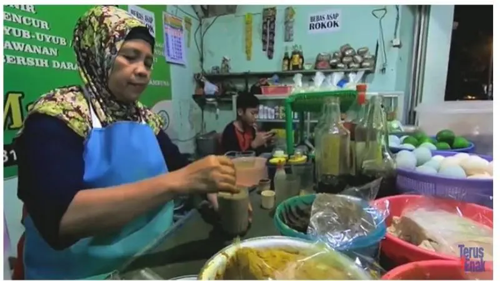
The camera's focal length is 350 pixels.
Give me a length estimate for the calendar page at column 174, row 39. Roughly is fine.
Somewhere around 48 cm.
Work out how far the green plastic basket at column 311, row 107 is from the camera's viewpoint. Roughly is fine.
It's roughly 163 cm from the lens.
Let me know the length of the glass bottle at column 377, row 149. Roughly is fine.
That's around 33 cm.
